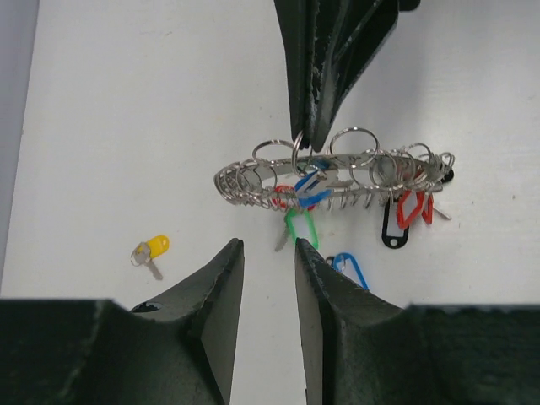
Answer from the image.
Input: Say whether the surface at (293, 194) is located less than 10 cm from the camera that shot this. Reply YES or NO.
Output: NO
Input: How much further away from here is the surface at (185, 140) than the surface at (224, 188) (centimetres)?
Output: 19.8 cm
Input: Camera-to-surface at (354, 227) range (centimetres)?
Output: 31.1 cm
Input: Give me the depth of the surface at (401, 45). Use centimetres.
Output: 31.4 cm
